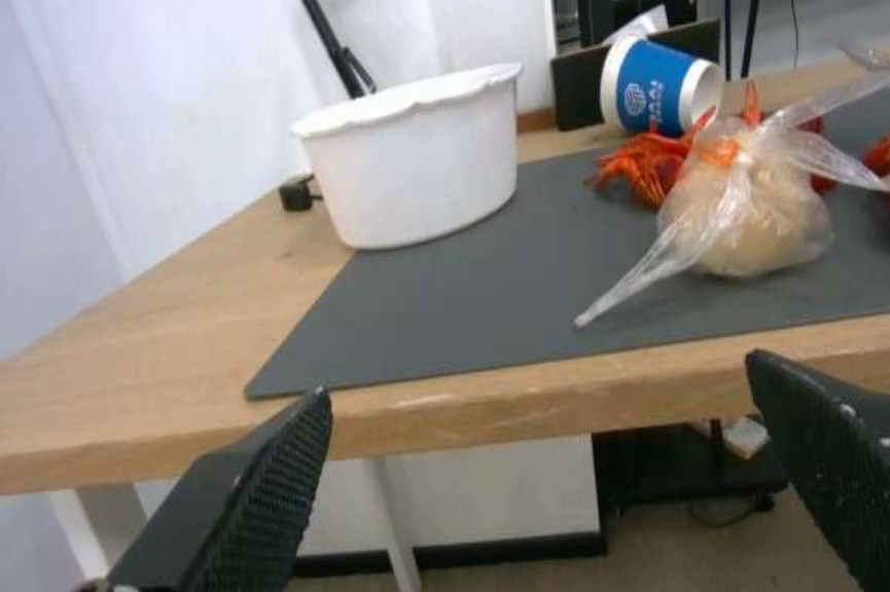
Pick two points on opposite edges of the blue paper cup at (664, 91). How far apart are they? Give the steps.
Actual size ≈ 13.3 cm
Edge pixels: (601, 75), (719, 106)
Size in the image = √((719 - 601)² + (106 - 75)²) = 122 px
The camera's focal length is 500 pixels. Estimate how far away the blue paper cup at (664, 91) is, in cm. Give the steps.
Depth = focal length × actual size / size in the image = 500 × 13.3 / 122 = 54.5 cm
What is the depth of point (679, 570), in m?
1.08
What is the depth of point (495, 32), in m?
0.76
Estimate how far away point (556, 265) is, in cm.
35.0
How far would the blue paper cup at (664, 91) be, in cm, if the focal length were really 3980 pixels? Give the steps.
Depth = focal length × actual size / size in the image = 3980 × 13.3 / 122 = 433.9 cm
